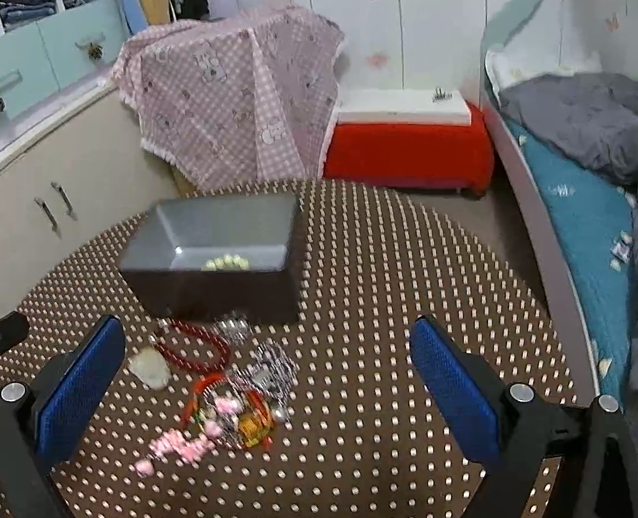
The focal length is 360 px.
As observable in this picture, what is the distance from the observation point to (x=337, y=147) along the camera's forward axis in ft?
4.538

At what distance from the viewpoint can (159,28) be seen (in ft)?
3.092

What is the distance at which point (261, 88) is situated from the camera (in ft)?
2.801

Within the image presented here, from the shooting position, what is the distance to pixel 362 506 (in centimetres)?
17.9

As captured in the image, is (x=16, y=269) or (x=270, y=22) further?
(x=270, y=22)

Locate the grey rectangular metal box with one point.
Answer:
(216,290)

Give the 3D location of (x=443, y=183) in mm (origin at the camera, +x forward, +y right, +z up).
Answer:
(1413, 529, 302)

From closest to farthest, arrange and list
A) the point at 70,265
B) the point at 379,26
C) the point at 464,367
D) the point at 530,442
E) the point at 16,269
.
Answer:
the point at 530,442 < the point at 464,367 < the point at 70,265 < the point at 16,269 < the point at 379,26

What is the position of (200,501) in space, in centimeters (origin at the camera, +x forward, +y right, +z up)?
(18.4, -6.8, -16.0)

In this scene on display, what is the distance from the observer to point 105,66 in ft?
2.884

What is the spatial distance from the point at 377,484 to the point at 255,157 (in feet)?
3.164

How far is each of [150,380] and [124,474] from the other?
80 mm

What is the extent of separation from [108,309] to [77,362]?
276 mm

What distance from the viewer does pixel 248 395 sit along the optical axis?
0.237m

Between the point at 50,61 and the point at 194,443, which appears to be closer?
the point at 194,443

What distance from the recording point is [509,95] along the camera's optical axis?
1083 mm

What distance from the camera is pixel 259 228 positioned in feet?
1.094

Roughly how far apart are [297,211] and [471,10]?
1.478m
